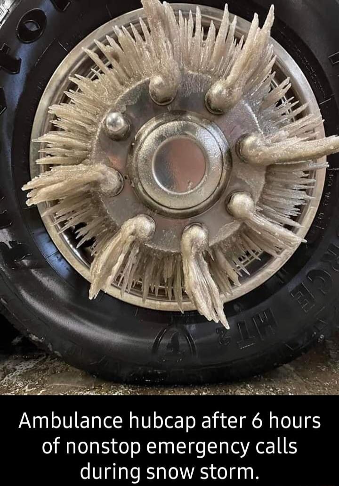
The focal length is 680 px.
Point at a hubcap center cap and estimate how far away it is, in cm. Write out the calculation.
Location: (179, 162)
Edges: (153, 207), (204, 120)
Apparent size = √((204 - 153)² + (207 - 120)²) = 101 px
Physical size ≈ 11.1 cm
Depth = focal length · physical size / apparent size = 680 · 11.1 / 101 = 74.7 cm
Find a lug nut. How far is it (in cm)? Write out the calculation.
Location: (162, 90)
Edges: (151, 78), (171, 102)
Apparent size = √((171 - 151)² + (102 - 78)²) = 31 px
Physical size ≈ 3.4 cm
Depth = focal length · physical size / apparent size = 680 · 3.4 / 31 = 74.6 cm
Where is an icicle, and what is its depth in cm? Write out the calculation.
Location: (200, 275)
Edges: (188, 227), (227, 328)
Apparent size = √((227 - 188)² + (328 - 227)²) = 108 px
Physical size ≈ 11.6 cm
Depth = focal length · physical size / apparent size = 680 · 11.6 / 108 = 73.0 cm
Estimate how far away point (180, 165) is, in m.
0.74
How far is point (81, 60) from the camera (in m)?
0.81
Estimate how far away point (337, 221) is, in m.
0.85
